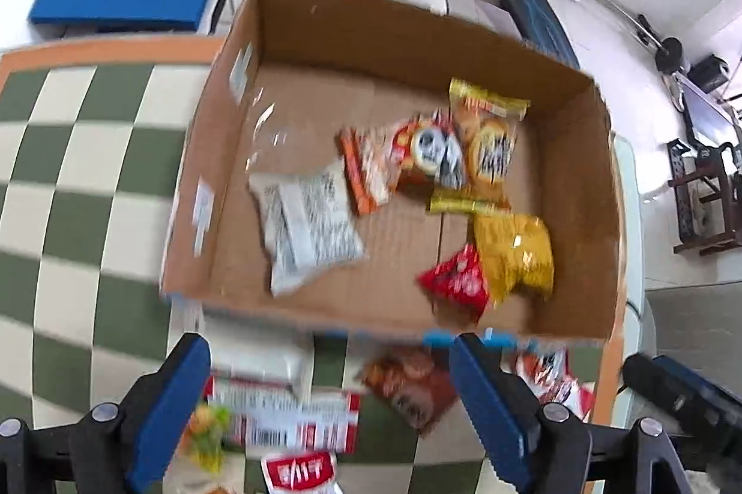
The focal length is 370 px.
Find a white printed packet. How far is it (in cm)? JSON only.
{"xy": [310, 233], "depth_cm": 29.4}
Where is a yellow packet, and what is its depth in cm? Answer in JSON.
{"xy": [487, 120], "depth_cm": 29.8}
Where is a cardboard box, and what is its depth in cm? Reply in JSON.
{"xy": [310, 63], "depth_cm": 33.6}
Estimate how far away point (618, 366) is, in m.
0.31
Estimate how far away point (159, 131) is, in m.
0.32
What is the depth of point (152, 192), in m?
0.31
